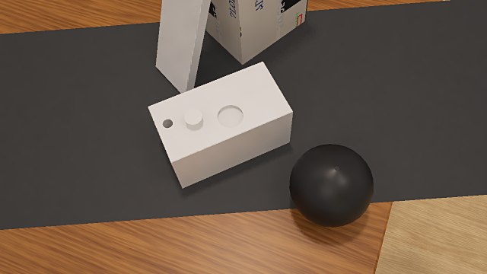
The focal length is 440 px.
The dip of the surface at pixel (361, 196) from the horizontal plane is 51 deg.
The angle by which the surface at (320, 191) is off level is 37 deg.
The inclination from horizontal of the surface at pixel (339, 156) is 21 deg.
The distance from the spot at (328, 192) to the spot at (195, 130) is 4.6 inches.
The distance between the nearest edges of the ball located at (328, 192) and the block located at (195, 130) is 1.2 inches.
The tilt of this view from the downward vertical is 28 deg.
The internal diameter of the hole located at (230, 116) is 0.9 inches.
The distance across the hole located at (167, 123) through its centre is 0.3 inches.
